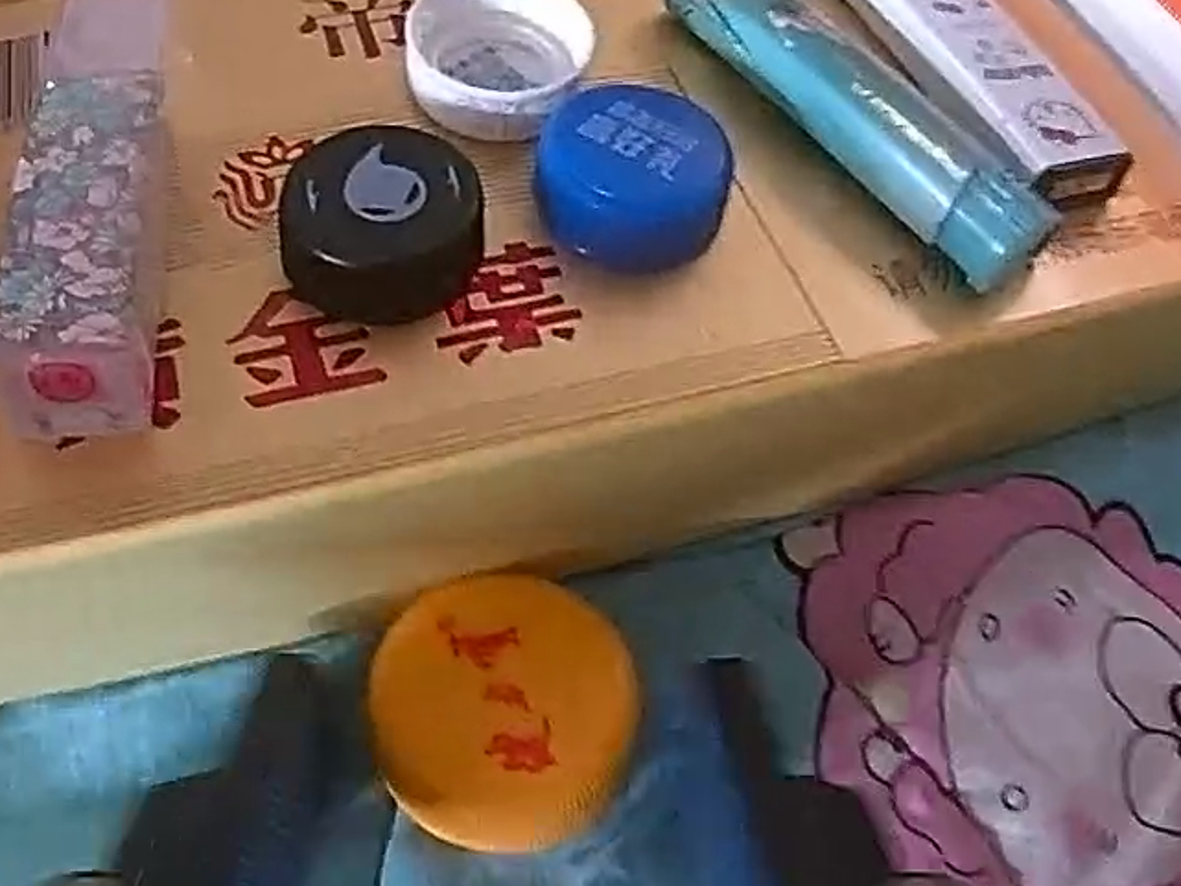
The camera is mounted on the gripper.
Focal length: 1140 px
To reach the shallow orange-rimmed cardboard box at (352, 533) from the image centre, should the gripper move towards or away from the image's right edge?
away from
Taking max over x of the image's centre point and the black cap at (384, 220), which would be picked, the centre or the object?
the centre
If the image centre were the origin and the x-axis pointed right, would the shallow orange-rimmed cardboard box at (352, 533)'s x value be positive or negative?
negative
